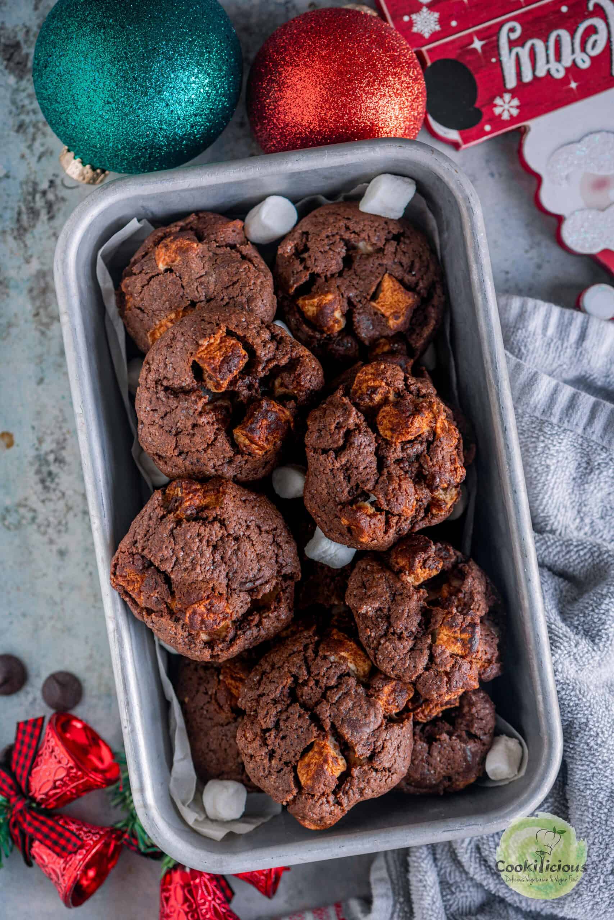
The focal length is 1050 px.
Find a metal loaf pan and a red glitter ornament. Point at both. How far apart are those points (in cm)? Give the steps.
Metal loaf pan: pixel (491, 503), depth ≈ 35.7 cm
Red glitter ornament: pixel (334, 83), depth ≈ 34.5 cm
Gap across the image ≈ 15.0 cm
Depth gap = 35.7 - 34.5 = 1.2 cm
Distance = √(gap across the image² + depth gap²) = √(15.0² + 1.2²) = 15.0 cm
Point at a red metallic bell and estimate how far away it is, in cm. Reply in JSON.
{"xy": [70, 763], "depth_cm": 39.0}
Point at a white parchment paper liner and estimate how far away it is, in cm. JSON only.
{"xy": [155, 477], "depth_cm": 37.3}
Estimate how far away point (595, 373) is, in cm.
40.4
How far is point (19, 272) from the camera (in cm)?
41.7
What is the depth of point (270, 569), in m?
0.330
